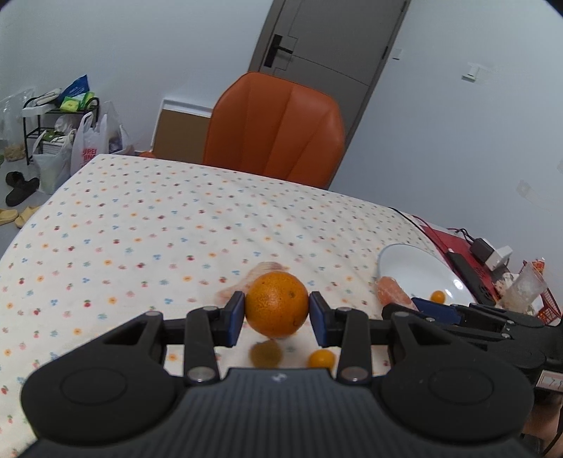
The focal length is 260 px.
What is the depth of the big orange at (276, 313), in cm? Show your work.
True span ≈ 4.0 cm
Edges: (276, 271), (276, 338)
Apparent span = 338 - 271 = 67 px
Distance from the camera = focal length * true span / apparent span = 260 * 4.0 / 67 = 15.5 cm
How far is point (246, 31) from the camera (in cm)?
129.0
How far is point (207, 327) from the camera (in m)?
0.088
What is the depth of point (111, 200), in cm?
30.3
